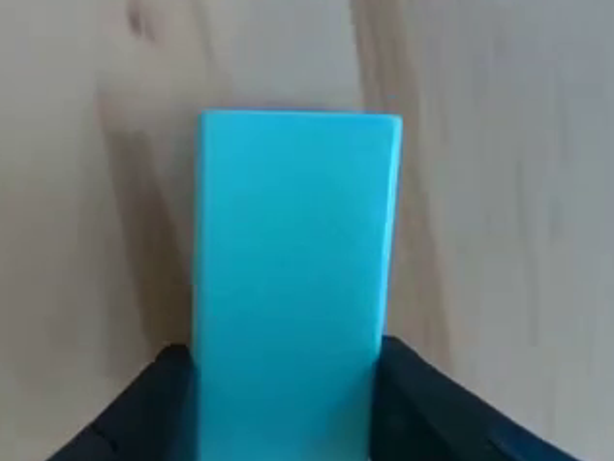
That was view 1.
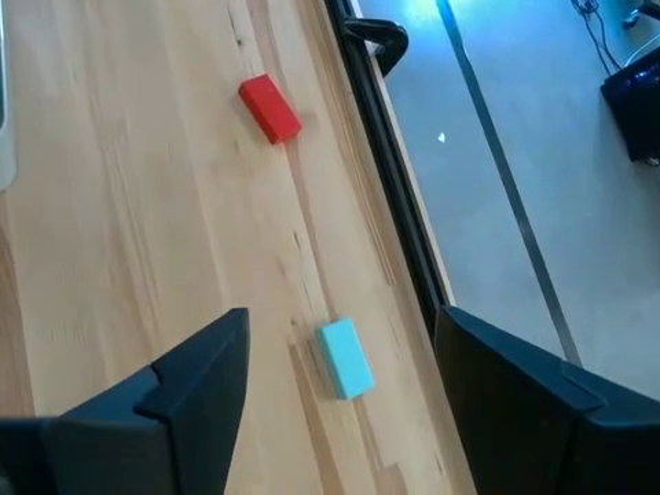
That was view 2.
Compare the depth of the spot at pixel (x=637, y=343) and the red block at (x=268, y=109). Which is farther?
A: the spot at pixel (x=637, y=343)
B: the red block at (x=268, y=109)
A
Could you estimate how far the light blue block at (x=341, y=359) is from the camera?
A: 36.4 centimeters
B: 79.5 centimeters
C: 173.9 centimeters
A
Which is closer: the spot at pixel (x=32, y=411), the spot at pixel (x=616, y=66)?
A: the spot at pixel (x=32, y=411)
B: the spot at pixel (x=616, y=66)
A
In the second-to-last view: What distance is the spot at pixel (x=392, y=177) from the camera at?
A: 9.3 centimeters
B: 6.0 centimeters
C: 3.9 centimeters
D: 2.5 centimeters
A
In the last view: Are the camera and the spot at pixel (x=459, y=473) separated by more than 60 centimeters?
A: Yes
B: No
B
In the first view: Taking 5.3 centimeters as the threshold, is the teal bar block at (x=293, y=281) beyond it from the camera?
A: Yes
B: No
A
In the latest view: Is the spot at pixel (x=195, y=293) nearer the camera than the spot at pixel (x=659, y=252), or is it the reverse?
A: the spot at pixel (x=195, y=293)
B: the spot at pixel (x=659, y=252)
A
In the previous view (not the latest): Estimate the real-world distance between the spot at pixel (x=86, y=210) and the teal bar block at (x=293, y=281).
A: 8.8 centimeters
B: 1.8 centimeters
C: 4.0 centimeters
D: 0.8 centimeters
C
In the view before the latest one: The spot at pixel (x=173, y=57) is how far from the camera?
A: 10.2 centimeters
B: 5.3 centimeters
A
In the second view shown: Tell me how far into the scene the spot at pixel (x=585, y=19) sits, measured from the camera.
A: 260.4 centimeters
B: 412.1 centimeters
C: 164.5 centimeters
A
